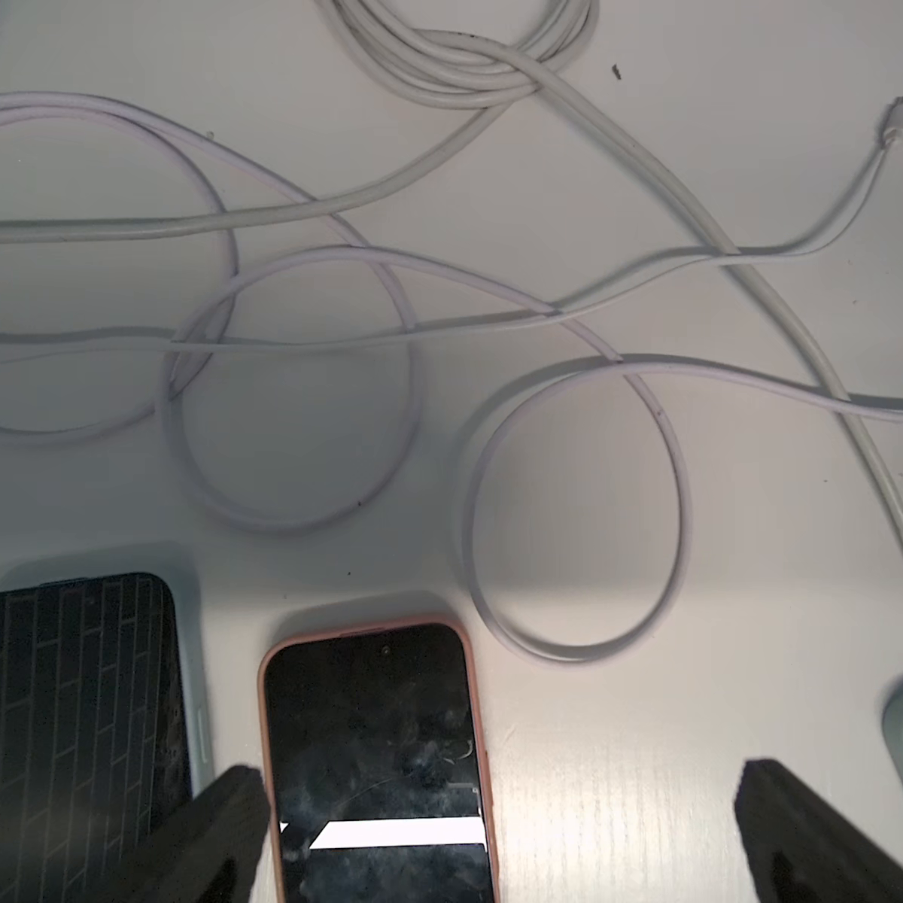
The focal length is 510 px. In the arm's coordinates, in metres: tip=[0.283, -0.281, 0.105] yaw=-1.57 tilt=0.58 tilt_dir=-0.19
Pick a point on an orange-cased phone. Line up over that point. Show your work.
Orange-cased phone: at (375, 750)
Going straight down, the gripper lands at: (477, 648)
Gap right in the image ~ -0.035 m
Gap up in the image ~ -0.030 m
Image right, in the arm's axes = (cos(yaw), sin(yaw)) = (cos(-1.57), sin(-1.57)) = (0.001, -1.000)
Image up, in the arm's axes = (-sin(yaw), cos(yaw)) = (1.000, 0.001)
Move = gap right * image right + gap up * image up = -0.035 * (0.001, -1.000) + (-0.030) * (1.000, 0.001) = (-0.030, 0.035) m
New position = tip + move = (0.283, -0.281) + (-0.030, 0.035) = (0.253, -0.246) m
Length of the move = sqrt((-0.030)**2 + 0.035**2) = 0.046 m
Lined up before the move (within 0.02 m)? 0.046 >= 0.02, so no
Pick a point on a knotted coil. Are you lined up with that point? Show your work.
Knotted coil: at (468, 63)
Going straight down, the gripper lands at: (477, 648)
Gap right in the image ~ -0.003 m
Gap up in the image ~ 0.214 m
Image right, in the arm's axes = (cos(yaw), sin(yaw)) = (cos(-1.57), sin(-1.57)) = (0.001, -1.000)
Image up, in the arm's axes = (-sin(yaw), cos(yaw)) = (1.000, 0.001)
Move = gap right * image right + gap up * image up = -0.003 * (0.001, -1.000) + 0.214 * (1.000, 0.001) = (0.214, 0.003) m
New position = tip + move = (0.283, -0.281) + (0.214, 0.003) = (0.497, -0.278) m
Length of the move = sqrt(0.214**2 + 0.003**2) = 0.214 m
Lined up (within 0.02 m)? 0.214 >= 0.02, so no
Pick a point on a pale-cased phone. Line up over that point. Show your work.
Pale-cased phone: at (70, 728)
Going straight down, the gripper lands at: (477, 648)
Gap right in the image ~ -0.133 m
Gap up in the image ~ -0.020 m
Image right, in the arm's axes = (cos(yaw), sin(yaw)) = (cos(-1.57), sin(-1.57)) = (0.001, -1.000)
Image up, in the arm's axes = (-sin(yaw), cos(yaw)) = (1.000, 0.001)
Move = gap right * image right + gap up * image up = -0.133 * (0.001, -1.000) + (-0.020) * (1.000, 0.001) = (-0.020, 0.133) m
New position = tip + move = (0.283, -0.281) + (-0.020, 0.133) = (0.263, -0.148) m
Length of the move = sqrt((-0.020)**2 + 0.133**2) = 0.134 m
Lined up before the move (within 0.02 m)? 0.134 >= 0.02, so no
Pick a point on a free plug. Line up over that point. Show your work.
Free plug: at (901, 117)
Going straight down, the gripper lands at: (477, 648)
Gap right in the image ~ 0.185 m
Gap up in the image ~ 0.206 m
Image right, in the arm's axes = (cos(yaw), sin(yaw)) = (cos(-1.57), sin(-1.57)) = (0.001, -1.000)
Image up, in the arm's axes = (-sin(yaw), cos(yaw)) = (1.000, 0.001)
Move = gap right * image right + gap up * image up = 0.185 * (0.001, -1.000) + 0.206 * (1.000, 0.001) = (0.206, -0.185) m
New position = tip + move = (0.283, -0.281) + (0.206, -0.185) = (0.489, -0.466) m
Length of the move = sqrt(0.206**2 + (-0.185)**2) = 0.277 m
Lined up before the move (within 0.02 m)? 0.277 >= 0.02, so no
